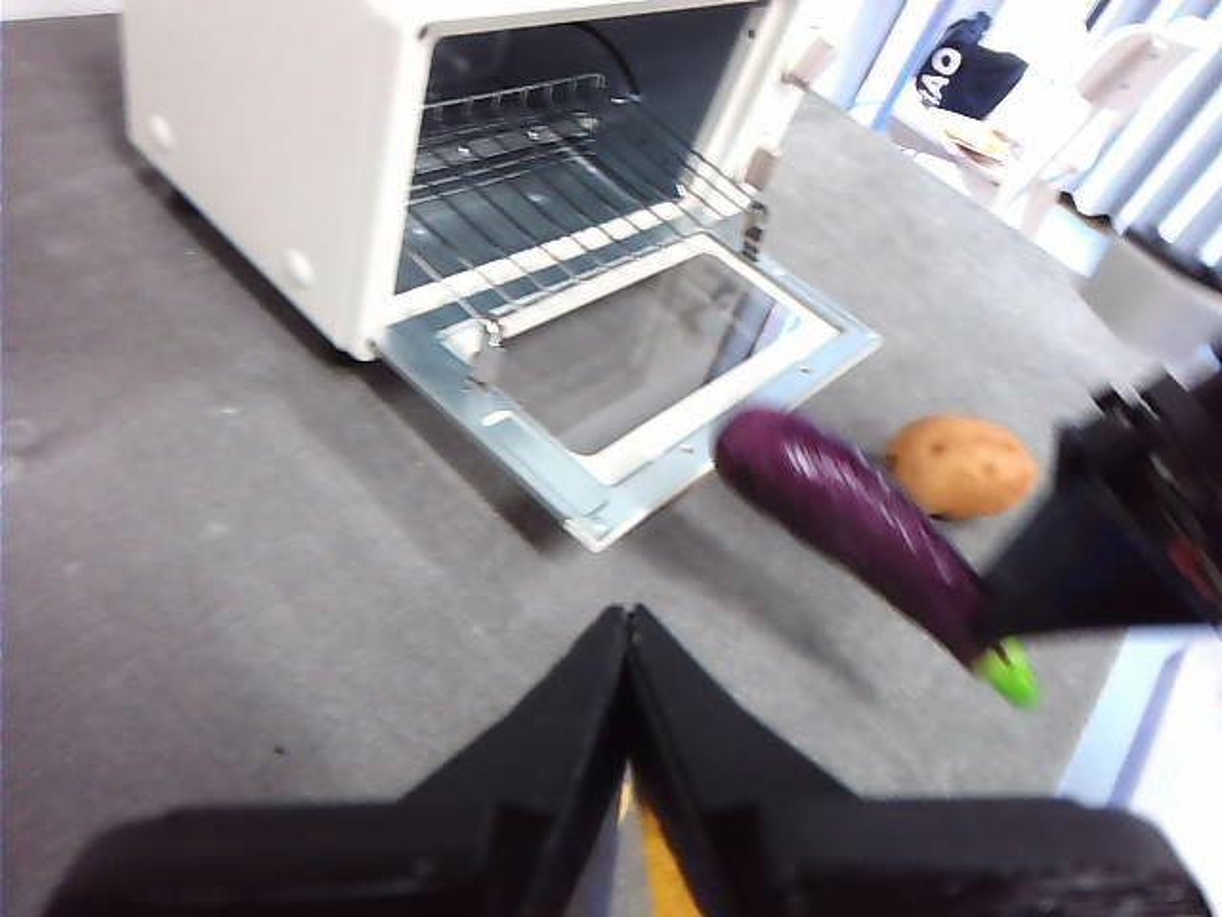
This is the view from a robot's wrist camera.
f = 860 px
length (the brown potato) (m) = 0.087
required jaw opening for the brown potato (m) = 0.060
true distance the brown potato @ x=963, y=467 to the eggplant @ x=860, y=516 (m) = 0.187
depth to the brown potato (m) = 0.503
